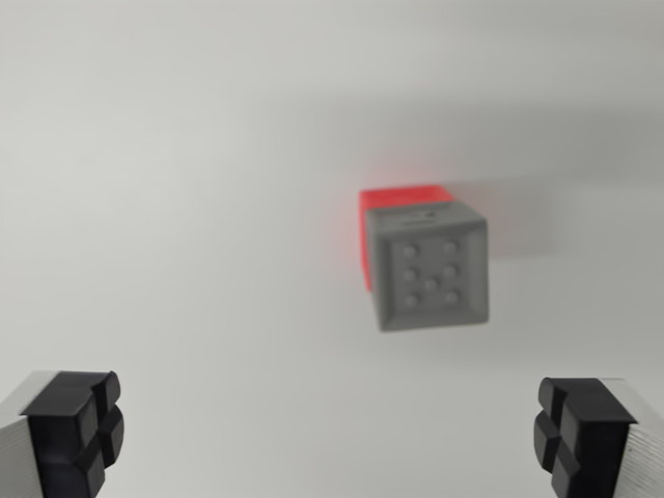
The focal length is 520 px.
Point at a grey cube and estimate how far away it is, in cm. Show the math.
Location: (427, 248)
Edge pixels: (369, 270), (487, 260)
Span in pixels = sqrt((487 - 369)^2 + (270 - 260)^2) = 118 px
Physical span: about 5.8 cm
Distance from the camera = focal length * physical span / span in pixels = 520 * 5.8 / 118 = 25.6 cm
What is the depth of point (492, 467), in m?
0.405
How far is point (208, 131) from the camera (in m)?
0.339
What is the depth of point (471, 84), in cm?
33.6
